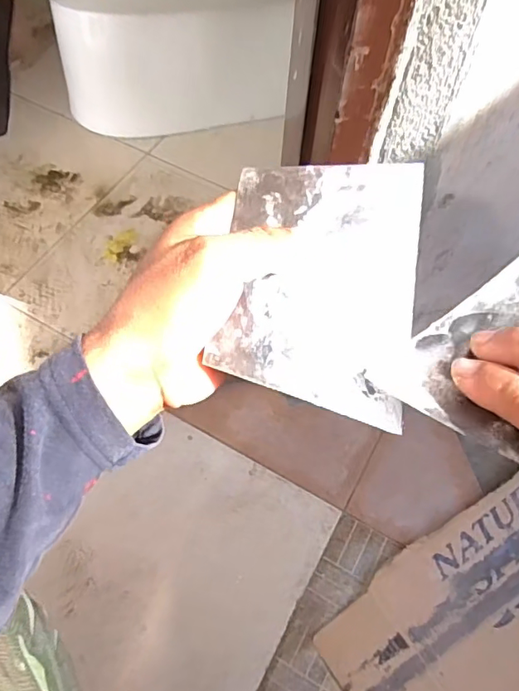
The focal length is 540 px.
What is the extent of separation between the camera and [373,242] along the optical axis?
28.0 cm

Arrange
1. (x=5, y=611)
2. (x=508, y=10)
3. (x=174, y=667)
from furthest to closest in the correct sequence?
(x=174, y=667) > (x=508, y=10) > (x=5, y=611)

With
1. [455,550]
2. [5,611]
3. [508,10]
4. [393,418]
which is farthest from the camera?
[455,550]

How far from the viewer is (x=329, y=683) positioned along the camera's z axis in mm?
664

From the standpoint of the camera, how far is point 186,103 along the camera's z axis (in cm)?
108.4

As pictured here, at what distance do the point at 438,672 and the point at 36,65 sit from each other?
1.42m

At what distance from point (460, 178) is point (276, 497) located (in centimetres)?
49.6

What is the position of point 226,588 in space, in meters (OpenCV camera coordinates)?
(-0.043, 0.321, 0.707)

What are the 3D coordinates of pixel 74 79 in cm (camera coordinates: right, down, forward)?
(-36.9, -52.9, 106.7)

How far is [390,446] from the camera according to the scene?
2.702 ft

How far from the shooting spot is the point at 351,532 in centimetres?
75.1

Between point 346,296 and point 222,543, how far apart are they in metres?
0.56

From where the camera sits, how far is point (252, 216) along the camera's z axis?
0.931 ft

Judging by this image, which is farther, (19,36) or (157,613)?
(19,36)

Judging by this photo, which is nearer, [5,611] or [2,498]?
[2,498]

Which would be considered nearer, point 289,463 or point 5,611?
point 5,611

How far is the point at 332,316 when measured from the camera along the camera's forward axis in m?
0.27

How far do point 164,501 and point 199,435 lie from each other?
0.358 feet

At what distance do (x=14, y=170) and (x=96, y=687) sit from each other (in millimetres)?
903

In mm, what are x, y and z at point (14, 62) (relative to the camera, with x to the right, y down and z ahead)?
(-566, -655, 1240)

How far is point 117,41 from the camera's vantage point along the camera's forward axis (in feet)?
3.31

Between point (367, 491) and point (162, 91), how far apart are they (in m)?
0.85

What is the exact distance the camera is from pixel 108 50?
1017mm
